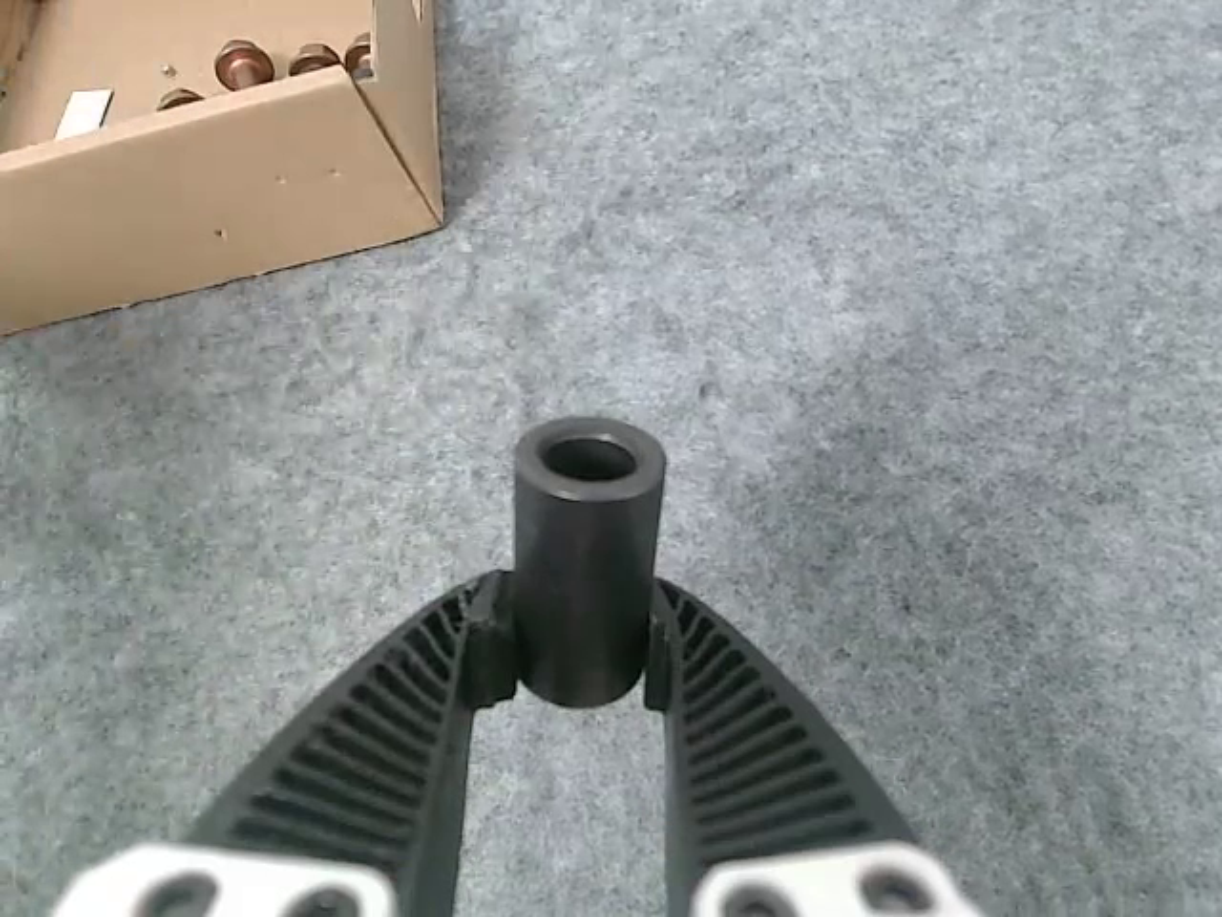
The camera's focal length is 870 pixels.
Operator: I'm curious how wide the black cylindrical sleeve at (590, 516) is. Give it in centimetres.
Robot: about 1.9 cm
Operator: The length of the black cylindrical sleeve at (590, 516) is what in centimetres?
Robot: about 4.3 cm
